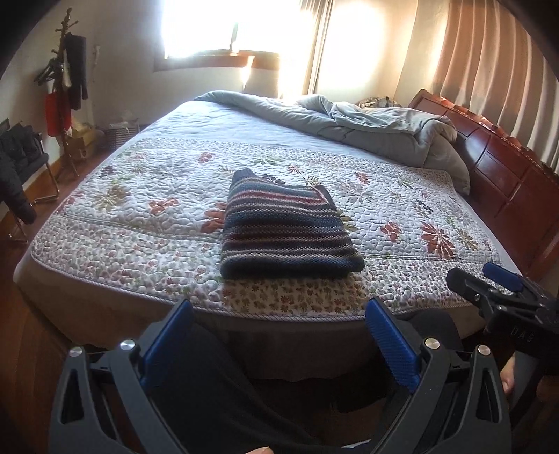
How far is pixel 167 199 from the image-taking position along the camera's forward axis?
491 mm

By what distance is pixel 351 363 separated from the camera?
43.8 centimetres

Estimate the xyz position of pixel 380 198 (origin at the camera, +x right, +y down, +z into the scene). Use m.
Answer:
(0.347, -0.142, 0.685)

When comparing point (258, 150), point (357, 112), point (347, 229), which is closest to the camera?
point (347, 229)

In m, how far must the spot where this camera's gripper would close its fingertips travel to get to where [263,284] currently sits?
0.250

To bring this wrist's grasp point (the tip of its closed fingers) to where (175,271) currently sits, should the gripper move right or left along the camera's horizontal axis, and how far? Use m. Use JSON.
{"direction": "left", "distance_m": 0.190}

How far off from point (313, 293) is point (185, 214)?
33.1 cm

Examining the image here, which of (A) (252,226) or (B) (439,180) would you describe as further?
(B) (439,180)

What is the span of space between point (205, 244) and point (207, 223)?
0.059 metres

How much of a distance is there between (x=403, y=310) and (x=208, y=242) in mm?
435

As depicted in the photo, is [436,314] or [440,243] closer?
[436,314]

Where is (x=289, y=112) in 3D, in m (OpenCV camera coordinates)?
(0.054, -0.791, 1.179)

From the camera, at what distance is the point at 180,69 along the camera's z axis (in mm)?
1521

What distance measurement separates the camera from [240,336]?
34.4cm

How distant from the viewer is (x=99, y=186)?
0.487m

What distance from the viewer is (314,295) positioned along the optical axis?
380 millimetres

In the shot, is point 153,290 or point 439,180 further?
point 439,180

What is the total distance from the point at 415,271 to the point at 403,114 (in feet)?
3.860

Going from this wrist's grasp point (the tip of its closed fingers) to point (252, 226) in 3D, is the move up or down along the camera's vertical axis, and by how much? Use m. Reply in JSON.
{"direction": "up", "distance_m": 0.058}

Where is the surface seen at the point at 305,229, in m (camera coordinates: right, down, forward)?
(0.048, -0.019, 0.414)

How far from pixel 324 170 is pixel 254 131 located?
53.7 centimetres

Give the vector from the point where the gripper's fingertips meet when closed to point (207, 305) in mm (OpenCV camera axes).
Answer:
(-121, 75, 197)

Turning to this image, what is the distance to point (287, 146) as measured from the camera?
3.163 feet

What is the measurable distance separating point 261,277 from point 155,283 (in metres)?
0.193

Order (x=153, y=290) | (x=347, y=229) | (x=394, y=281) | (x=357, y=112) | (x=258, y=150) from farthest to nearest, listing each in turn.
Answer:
(x=357, y=112) > (x=258, y=150) > (x=347, y=229) > (x=394, y=281) > (x=153, y=290)

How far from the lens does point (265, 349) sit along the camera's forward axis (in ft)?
1.208

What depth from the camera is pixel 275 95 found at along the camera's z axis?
178.8cm
